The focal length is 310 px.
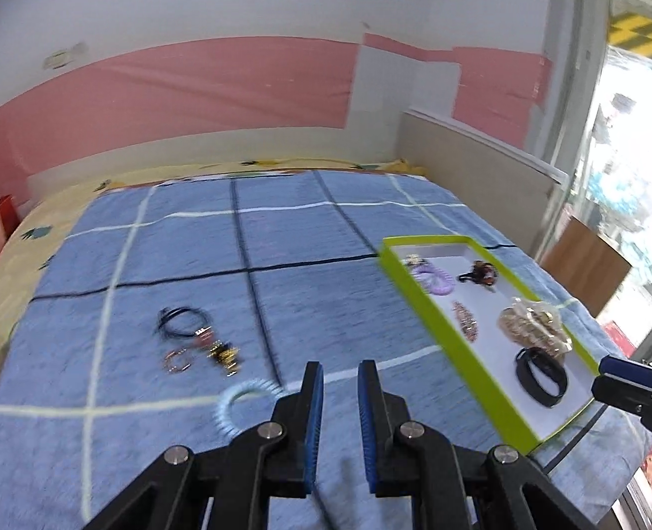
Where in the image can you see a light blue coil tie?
(248, 399)

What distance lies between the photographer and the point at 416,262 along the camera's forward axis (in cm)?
35.4

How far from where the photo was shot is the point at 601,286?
2.181 ft

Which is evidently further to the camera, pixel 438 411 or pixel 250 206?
pixel 250 206

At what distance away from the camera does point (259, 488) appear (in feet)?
0.17

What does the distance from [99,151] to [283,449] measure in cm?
161.1

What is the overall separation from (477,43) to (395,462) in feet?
4.78

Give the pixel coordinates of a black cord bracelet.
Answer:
(183, 322)

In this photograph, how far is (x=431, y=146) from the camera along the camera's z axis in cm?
128.3

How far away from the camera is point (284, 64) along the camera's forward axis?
1181 millimetres

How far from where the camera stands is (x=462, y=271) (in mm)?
382

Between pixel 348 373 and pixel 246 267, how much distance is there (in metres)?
0.17

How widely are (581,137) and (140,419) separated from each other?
4.081 feet

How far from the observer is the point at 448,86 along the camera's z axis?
1.17 meters

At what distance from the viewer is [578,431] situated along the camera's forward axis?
17.8cm

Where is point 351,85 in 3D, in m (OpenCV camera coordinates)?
(0.115, -0.883, 1.320)

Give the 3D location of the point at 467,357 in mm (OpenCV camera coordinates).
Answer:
(117, 75, 229)

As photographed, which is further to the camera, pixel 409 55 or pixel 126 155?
pixel 409 55

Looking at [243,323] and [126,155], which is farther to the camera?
[126,155]
